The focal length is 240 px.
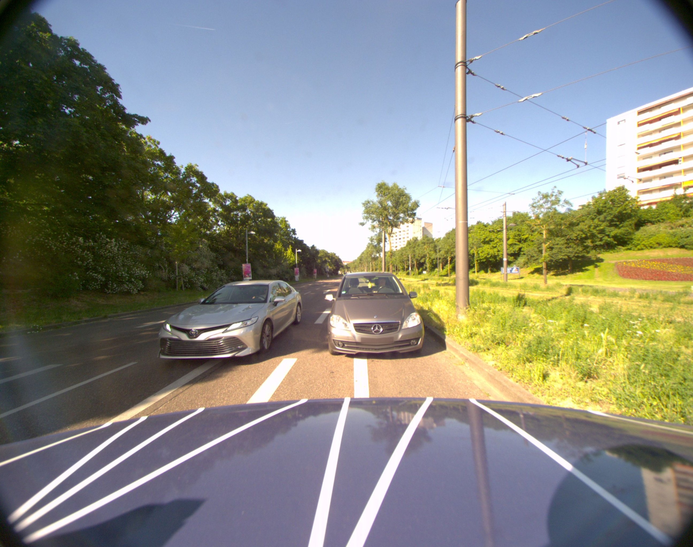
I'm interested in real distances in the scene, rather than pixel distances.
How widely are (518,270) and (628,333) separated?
40.0 meters

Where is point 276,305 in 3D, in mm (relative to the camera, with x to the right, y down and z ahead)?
(-1635, 684, 5590)

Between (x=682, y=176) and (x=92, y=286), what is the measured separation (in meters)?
99.4

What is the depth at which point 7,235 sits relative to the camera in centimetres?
1093

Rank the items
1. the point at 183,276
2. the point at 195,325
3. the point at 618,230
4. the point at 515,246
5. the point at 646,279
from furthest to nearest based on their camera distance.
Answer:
1. the point at 515,246
2. the point at 618,230
3. the point at 646,279
4. the point at 183,276
5. the point at 195,325

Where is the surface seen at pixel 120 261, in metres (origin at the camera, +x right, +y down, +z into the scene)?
(-14.59, -0.93, 15.65)

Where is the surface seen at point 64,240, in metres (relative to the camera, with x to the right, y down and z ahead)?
(-14.77, -1.86, 12.67)

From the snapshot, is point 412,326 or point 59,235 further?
point 59,235

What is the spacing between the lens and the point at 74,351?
596cm

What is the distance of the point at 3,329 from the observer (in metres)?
8.14

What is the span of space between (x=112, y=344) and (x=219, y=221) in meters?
28.6

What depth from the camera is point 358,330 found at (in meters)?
4.10

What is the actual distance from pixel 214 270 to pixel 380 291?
2545 centimetres

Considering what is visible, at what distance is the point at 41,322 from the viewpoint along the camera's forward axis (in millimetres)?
8961

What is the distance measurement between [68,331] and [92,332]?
3.60 feet

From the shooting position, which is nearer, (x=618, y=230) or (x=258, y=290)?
(x=258, y=290)

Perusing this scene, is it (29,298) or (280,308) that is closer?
(280,308)

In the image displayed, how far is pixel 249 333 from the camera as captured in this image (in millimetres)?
4402

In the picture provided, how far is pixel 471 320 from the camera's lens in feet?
19.0

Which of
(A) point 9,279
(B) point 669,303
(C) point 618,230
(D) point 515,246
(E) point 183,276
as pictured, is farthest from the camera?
(D) point 515,246

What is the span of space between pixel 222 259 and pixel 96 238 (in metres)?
12.8

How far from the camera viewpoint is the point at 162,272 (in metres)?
19.4

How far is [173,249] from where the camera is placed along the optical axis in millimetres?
18640
